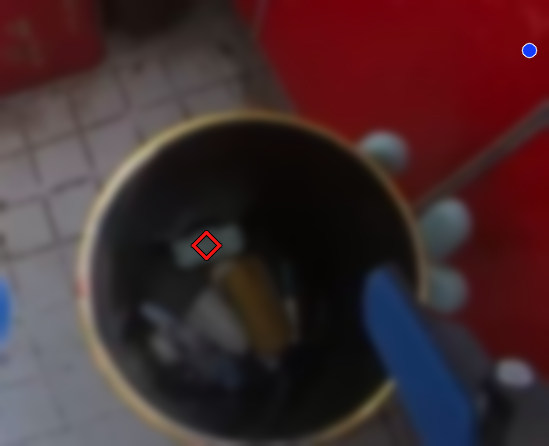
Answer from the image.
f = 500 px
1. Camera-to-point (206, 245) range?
Around 567 millimeters.
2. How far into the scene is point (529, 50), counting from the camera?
Around 343 millimeters.
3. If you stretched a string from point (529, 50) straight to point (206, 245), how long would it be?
Around 391 millimeters.
